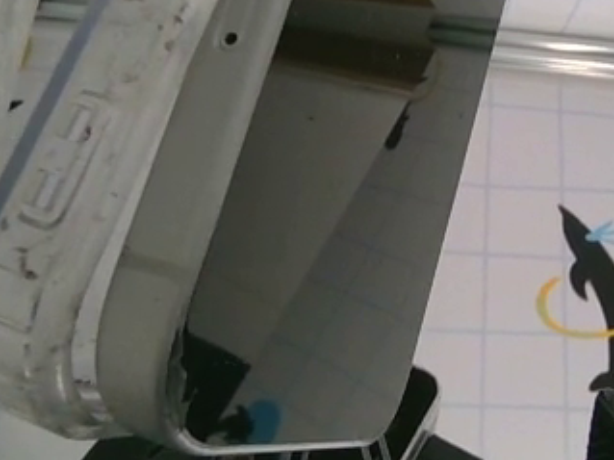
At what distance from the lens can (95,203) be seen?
6.4 centimetres

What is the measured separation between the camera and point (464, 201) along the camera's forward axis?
731mm

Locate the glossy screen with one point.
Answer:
(374, 95)

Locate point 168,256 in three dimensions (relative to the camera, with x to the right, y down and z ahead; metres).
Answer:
(-0.011, 0.002, 0.063)

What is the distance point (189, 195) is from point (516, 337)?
67.1 centimetres

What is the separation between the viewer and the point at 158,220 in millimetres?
63

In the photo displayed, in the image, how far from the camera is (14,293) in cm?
6.5

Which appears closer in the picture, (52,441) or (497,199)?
(52,441)

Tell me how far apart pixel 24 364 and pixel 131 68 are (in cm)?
2.6

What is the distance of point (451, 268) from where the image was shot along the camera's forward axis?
71.3 centimetres

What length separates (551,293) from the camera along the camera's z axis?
70.4 centimetres

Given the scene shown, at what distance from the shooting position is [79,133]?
0.213ft

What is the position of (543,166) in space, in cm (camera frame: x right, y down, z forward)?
(23.9, -6.4, 73.9)

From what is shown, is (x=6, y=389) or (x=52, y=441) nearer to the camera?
(x=6, y=389)

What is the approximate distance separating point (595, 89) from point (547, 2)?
0.120m

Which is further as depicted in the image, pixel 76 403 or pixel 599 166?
pixel 599 166

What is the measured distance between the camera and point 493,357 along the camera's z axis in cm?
68.9

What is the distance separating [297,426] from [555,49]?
733 millimetres
